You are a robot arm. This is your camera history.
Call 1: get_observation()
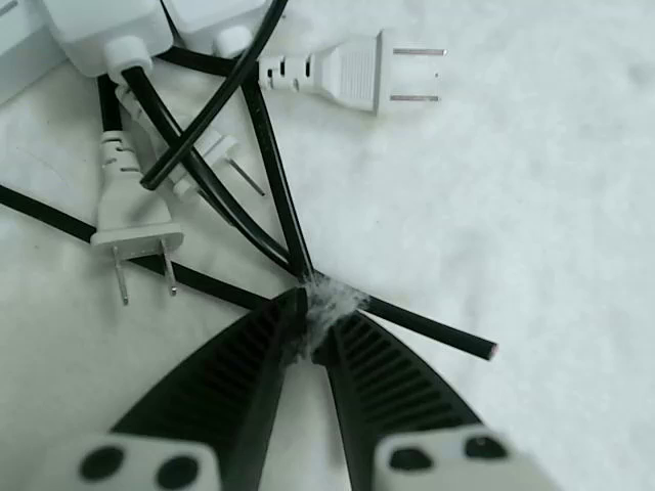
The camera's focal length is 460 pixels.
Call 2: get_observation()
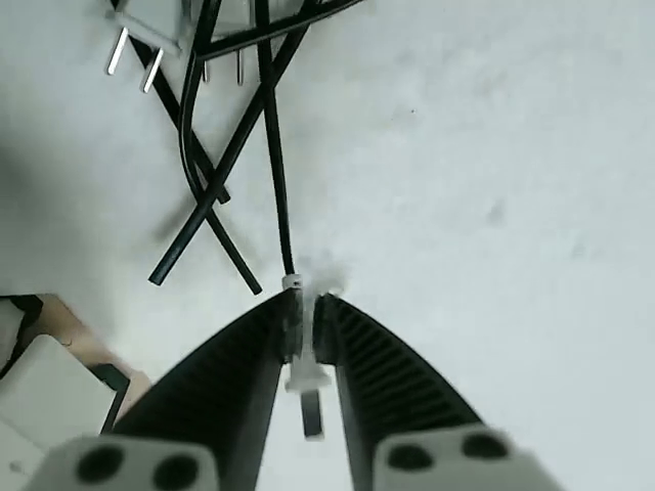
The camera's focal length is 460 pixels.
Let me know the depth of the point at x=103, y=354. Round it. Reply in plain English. Approximately 21 centimetres.
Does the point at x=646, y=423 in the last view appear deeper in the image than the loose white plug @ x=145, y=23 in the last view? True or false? True.
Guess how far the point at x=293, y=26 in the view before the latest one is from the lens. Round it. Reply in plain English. I'd estimate 15 centimetres.
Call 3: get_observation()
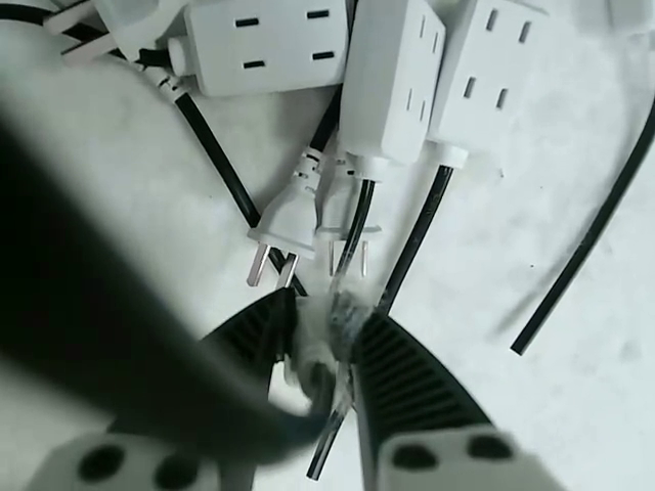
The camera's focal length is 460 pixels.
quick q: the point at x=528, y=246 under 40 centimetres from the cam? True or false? True.
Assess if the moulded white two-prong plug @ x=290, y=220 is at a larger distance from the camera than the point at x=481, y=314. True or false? False.
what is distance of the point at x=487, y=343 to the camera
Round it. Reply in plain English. It's 19 centimetres away.
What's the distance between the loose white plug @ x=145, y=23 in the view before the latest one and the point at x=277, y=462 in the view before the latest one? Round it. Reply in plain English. Looks like 22 centimetres.
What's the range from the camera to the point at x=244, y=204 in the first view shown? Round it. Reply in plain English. It's roughly 14 centimetres from the lens.
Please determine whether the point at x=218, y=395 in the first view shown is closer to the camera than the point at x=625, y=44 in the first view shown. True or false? True.
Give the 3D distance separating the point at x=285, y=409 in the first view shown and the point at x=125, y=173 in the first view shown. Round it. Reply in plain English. That's roughly 8 centimetres.
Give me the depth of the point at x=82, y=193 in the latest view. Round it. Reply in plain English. 17 centimetres.
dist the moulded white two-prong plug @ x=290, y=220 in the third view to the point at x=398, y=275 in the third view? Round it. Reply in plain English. 5 centimetres
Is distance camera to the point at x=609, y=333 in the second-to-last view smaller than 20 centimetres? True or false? False.
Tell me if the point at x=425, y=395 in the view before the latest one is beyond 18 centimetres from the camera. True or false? False.
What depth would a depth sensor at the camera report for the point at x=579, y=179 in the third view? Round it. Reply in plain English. The camera is 19 centimetres from the point at x=579, y=179 in the third view.
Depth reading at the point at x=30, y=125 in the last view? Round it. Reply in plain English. 16 centimetres from the camera.
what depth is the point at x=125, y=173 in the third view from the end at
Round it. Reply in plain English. The camera is 13 centimetres from the point at x=125, y=173 in the third view from the end.
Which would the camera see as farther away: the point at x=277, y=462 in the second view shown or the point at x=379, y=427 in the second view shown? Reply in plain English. The farther one is the point at x=277, y=462 in the second view shown.
